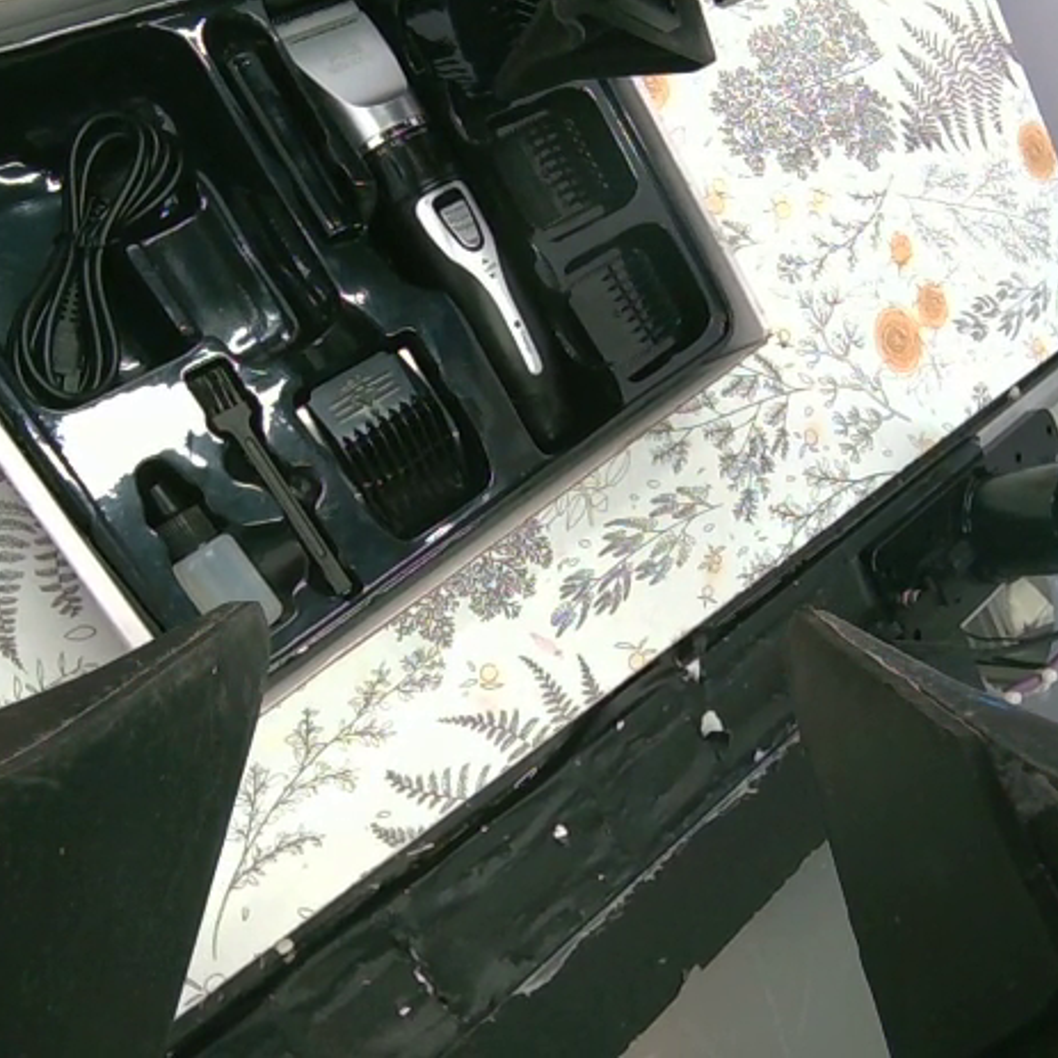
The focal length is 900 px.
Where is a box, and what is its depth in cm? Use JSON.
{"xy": [261, 286], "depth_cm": 31.8}
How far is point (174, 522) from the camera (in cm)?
26.5
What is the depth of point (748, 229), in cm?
46.3
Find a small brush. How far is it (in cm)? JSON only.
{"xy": [215, 385], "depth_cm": 27.6}
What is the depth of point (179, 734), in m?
0.114
